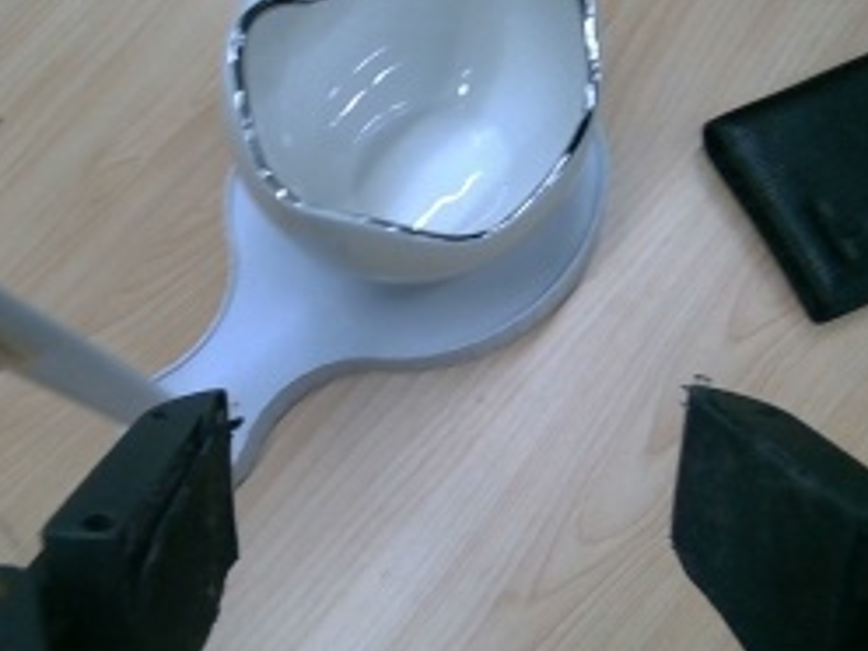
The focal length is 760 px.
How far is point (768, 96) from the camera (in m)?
0.305
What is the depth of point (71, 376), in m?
0.237
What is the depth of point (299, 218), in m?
0.253
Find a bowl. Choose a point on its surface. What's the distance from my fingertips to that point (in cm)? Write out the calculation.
Where the fingertips would meet: pixel (443, 449), depth: about 11.4 cm
Bowl: pixel (411, 85), depth: about 32.6 cm
Ahead = object depth - fingertip depth = 32.6 - 11.4 = 21.2 cm
Right of the fingertips: about 0.4 cm
Down from the fingertips: about -14.3 cm
Distance = sqrt(ahead^2 + right^2 + down^2) = sqrt(21.2^2 + 0.4^2 + (-14.3)^2) = 25.6 cm
